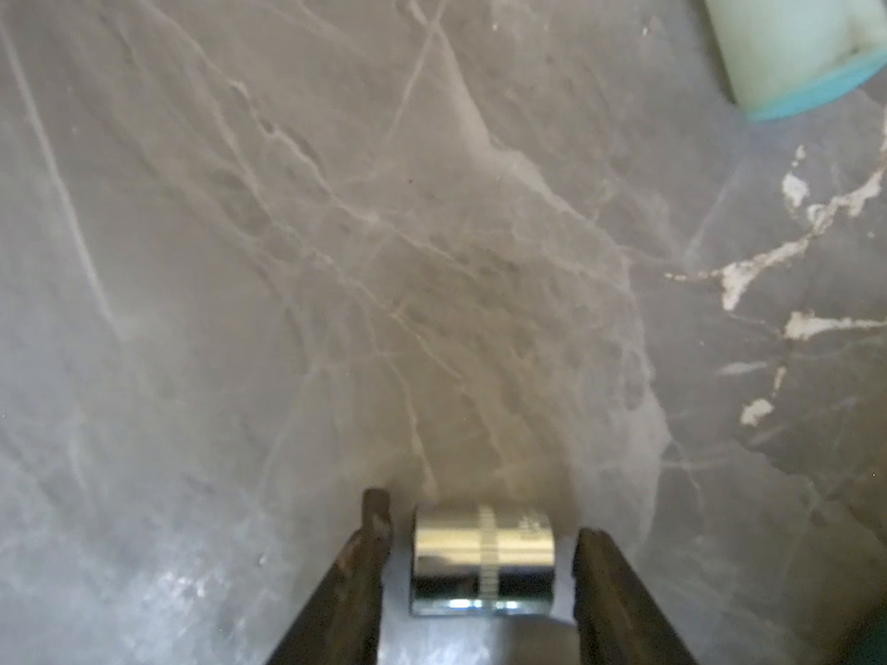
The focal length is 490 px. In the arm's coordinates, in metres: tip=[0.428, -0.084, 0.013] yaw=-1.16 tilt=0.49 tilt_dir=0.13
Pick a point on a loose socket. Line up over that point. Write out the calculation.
Loose socket: pixel (483, 559)
Going straight down, the gripper lands at: (471, 559)
Gap right in the image: about 0.002 m
Gap up in the image: about 0.004 m
Image right, in the arm's axes = (cos(yaw), sin(yaw)) = (cos(-1.16), sin(-1.16)) = (0.399, -0.917)
Image up, in the arm's axes = (-sin(yaw), cos(yaw)) = (0.917, 0.399)
Move = gap right * image right + gap up * image up = 0.002 * (0.399, -0.917) + 0.004 * (0.917, 0.399) = (0.004, 0.000) m
New position = tip + move = (0.428, -0.084) + (0.004, 0.000) = (0.432, -0.084) m
Distance to move = sqrt(0.004^2 + 0.000^2) = 0.004 m
Lined up to begin with (within 0.02 m)? 0.004 < 0.02, so yes
